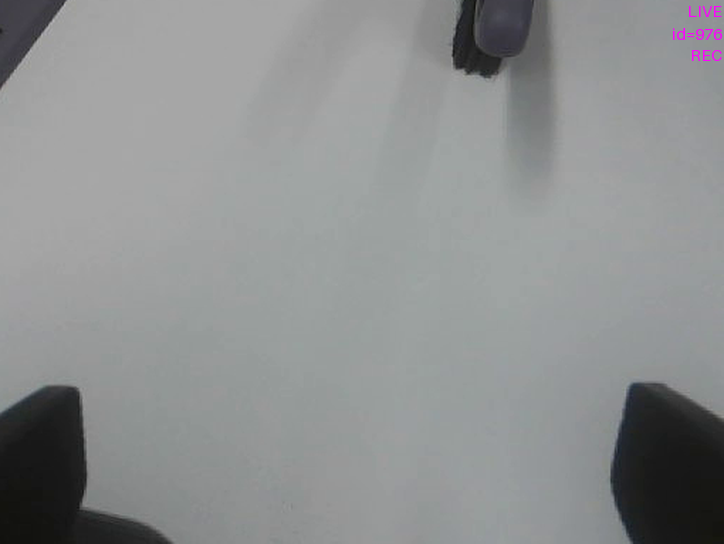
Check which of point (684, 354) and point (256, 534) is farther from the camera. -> point (684, 354)
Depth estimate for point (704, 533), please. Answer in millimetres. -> 97
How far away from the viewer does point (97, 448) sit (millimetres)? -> 358
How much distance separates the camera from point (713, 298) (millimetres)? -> 419
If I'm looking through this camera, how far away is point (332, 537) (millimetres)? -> 337
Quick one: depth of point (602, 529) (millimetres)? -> 343
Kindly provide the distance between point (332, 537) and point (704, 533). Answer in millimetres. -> 263
